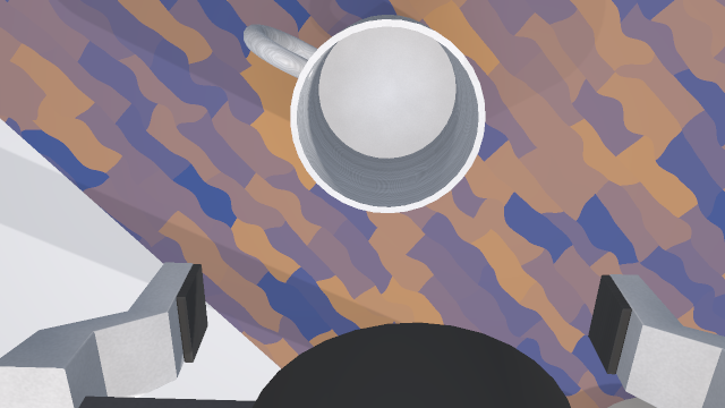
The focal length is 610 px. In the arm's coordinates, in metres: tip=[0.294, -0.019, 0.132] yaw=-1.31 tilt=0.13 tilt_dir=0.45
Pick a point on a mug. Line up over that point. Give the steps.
Mug: pixel (380, 110)
Spot straight below the gripper: (392, 140)
Offset right in the picture ≈ -0.008 m
Offset up in the picture ≈ 0.018 m
Picture right, in the arm's axes = (cos(yaw), sin(yaw)) = (cos(-1.31), sin(-1.31)) = (0.258, -0.966)
Picture up, in the arm's axes = (-sin(yaw), cos(yaw)) = (0.966, 0.258)
Move = offset right × picture right + offset up × picture up = -0.008 × (0.258, -0.966) + 0.018 × (0.966, 0.258) = (0.015, 0.012) m
New position = tip + move = (0.294, -0.019) + (0.015, 0.012) = (0.309, -0.007) m
Distance to move = √(0.015² + 0.012²) = 0.019 m
Already lined up (within 0.02 m)? 0.019 < 0.02, so yes
